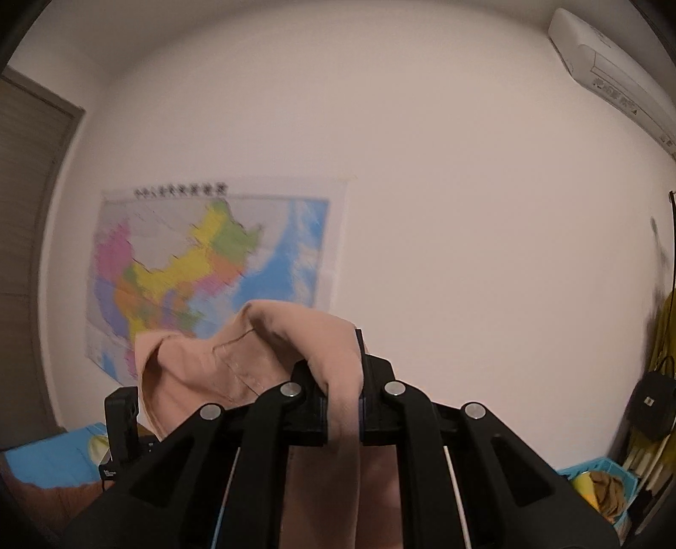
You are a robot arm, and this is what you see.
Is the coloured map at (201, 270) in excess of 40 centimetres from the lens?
yes
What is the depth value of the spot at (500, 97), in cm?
roughly 45.7 centimetres
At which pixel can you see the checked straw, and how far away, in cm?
I can't find the checked straw in this picture.
